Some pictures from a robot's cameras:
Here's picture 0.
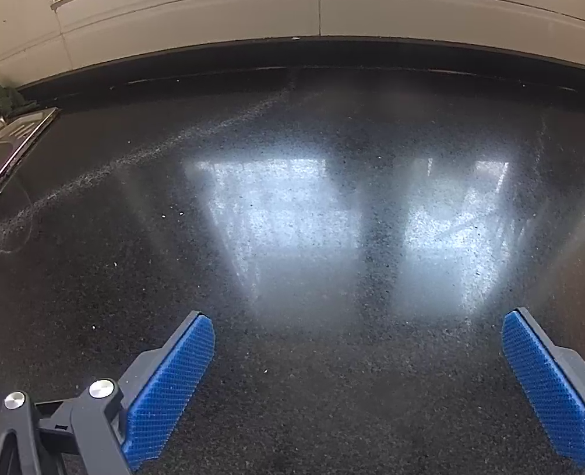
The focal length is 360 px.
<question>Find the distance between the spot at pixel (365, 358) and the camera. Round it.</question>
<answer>The camera is separated from the spot at pixel (365, 358) by 0.20 m.</answer>
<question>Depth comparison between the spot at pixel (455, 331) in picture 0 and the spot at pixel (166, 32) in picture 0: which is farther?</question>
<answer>When the spot at pixel (455, 331) in picture 0 and the spot at pixel (166, 32) in picture 0 are compared by camera distance, the farther is the spot at pixel (166, 32) in picture 0.</answer>
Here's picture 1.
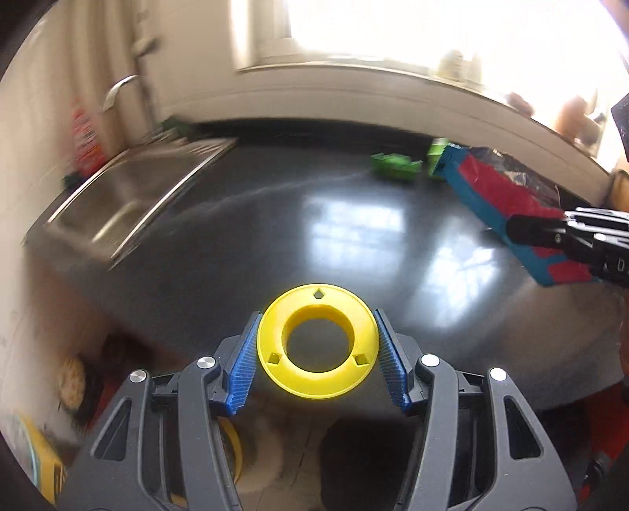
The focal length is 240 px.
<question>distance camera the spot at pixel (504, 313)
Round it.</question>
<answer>The distance between the lens and the spot at pixel (504, 313) is 0.21 m.</answer>
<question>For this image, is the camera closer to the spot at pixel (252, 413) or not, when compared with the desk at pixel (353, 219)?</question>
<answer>Yes</answer>
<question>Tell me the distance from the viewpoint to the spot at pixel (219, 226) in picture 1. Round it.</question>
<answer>The z-distance from the camera to the spot at pixel (219, 226) in picture 1 is 0.30 m.</answer>
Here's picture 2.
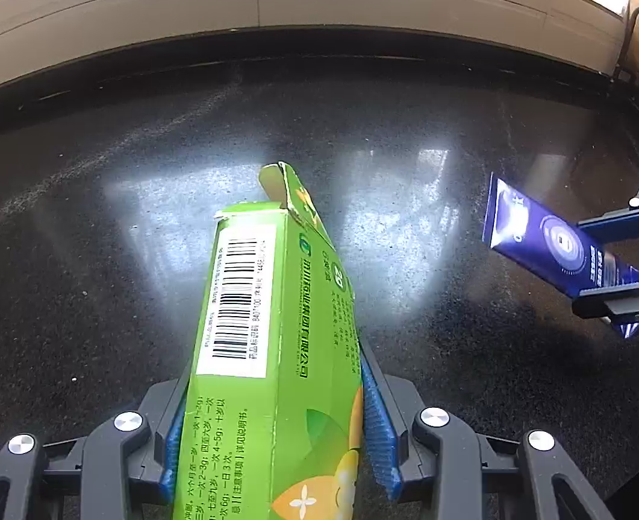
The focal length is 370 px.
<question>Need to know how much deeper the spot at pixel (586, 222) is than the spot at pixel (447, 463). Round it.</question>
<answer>Behind the spot at pixel (447, 463), at a greater camera distance, sits the spot at pixel (586, 222), by 0.13 m.</answer>
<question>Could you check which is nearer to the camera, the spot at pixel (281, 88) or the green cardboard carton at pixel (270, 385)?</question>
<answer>Of the green cardboard carton at pixel (270, 385) and the spot at pixel (281, 88), the one nearer the lens is the green cardboard carton at pixel (270, 385).</answer>
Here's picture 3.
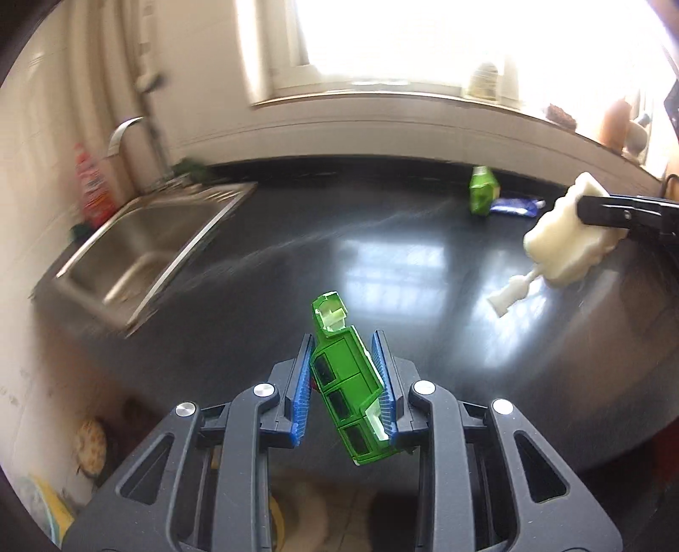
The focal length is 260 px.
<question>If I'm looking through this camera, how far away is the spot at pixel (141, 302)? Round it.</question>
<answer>From where the picture was taken, the spot at pixel (141, 302) is about 0.28 m away.</answer>
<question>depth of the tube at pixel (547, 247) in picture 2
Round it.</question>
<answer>The scene depth at the tube at pixel (547, 247) in picture 2 is 0.17 m.</answer>
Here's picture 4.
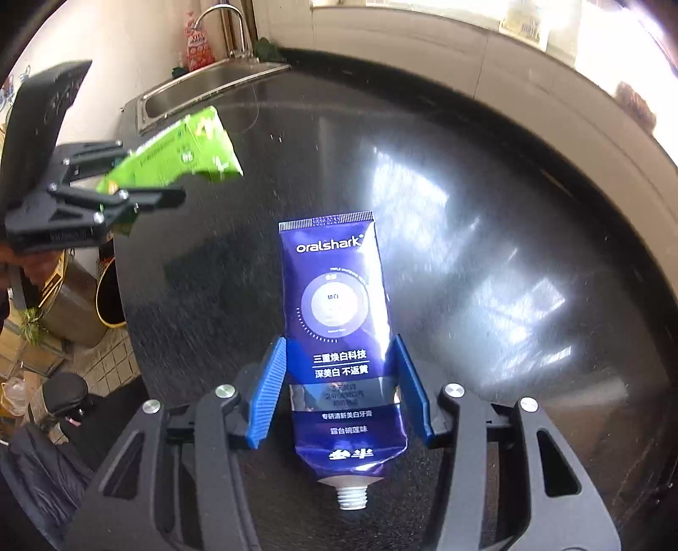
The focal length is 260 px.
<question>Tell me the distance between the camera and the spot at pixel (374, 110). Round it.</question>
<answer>The range from the camera to the spot at pixel (374, 110) is 0.32 m.</answer>
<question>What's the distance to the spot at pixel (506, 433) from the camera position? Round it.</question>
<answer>The spot at pixel (506, 433) has a depth from the camera of 0.06 m.</answer>
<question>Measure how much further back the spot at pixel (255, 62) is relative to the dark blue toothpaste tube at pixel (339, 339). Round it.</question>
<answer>Seen from the camera, the spot at pixel (255, 62) lies further off than the dark blue toothpaste tube at pixel (339, 339) by about 0.40 m.</answer>
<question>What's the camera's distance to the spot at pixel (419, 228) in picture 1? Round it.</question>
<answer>The image puts the spot at pixel (419, 228) in picture 1 at a depth of 0.30 m.</answer>
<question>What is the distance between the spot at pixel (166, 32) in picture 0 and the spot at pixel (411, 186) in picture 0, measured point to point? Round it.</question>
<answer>The direct distance between the spot at pixel (166, 32) in picture 0 and the spot at pixel (411, 186) in picture 0 works out to 0.42 m.</answer>
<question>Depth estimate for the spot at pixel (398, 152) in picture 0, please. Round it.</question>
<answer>The image puts the spot at pixel (398, 152) in picture 0 at a depth of 0.32 m.</answer>
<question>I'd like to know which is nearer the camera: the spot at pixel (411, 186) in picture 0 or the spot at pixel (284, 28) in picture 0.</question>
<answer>Between the spot at pixel (411, 186) in picture 0 and the spot at pixel (284, 28) in picture 0, the one that comes first in depth is the spot at pixel (411, 186) in picture 0.</answer>
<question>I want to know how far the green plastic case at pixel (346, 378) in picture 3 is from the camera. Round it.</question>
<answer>The distance between the lens and the green plastic case at pixel (346, 378) in picture 3 is 0.09 m.</answer>
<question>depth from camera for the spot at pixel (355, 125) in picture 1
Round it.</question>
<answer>Seen from the camera, the spot at pixel (355, 125) in picture 1 lies at a depth of 0.48 m.</answer>
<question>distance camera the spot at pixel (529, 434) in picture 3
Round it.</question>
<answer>Along the camera's viewing axis, the spot at pixel (529, 434) in picture 3 is 0.05 m out.</answer>
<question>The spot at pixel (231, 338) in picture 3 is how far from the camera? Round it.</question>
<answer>Seen from the camera, the spot at pixel (231, 338) in picture 3 lies at a depth of 0.24 m.</answer>
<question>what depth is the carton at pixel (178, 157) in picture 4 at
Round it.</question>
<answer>The distance between the camera and the carton at pixel (178, 157) in picture 4 comes out to 0.14 m.</answer>
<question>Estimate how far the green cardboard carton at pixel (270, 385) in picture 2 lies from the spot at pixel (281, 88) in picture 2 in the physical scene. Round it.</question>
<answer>From the spot at pixel (281, 88) in picture 2 to the green cardboard carton at pixel (270, 385) in picture 2 it is 0.35 m.</answer>
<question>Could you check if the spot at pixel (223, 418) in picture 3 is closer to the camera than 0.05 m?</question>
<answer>No</answer>
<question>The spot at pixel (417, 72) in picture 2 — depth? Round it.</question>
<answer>The camera is separated from the spot at pixel (417, 72) in picture 2 by 0.42 m.</answer>
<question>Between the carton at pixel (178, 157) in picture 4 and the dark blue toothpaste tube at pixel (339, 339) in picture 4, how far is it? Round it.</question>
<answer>In the real scene, the dark blue toothpaste tube at pixel (339, 339) in picture 4 and the carton at pixel (178, 157) in picture 4 are separated by 0.16 m, point to point.</answer>
